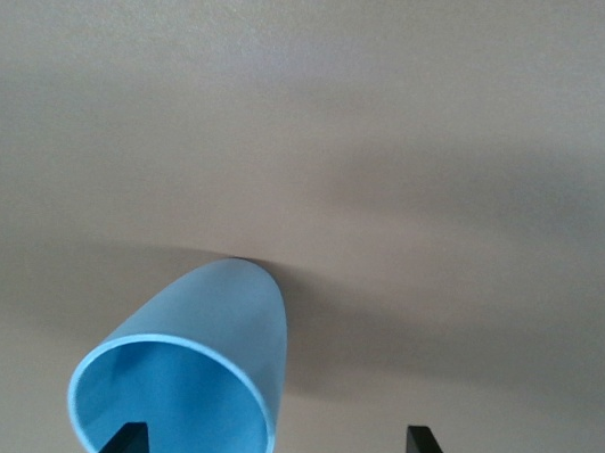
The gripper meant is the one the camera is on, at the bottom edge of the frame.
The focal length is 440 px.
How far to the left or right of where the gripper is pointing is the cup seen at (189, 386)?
Estimate: 51 mm to the left.
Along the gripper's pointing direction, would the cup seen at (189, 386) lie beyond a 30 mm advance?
Yes.
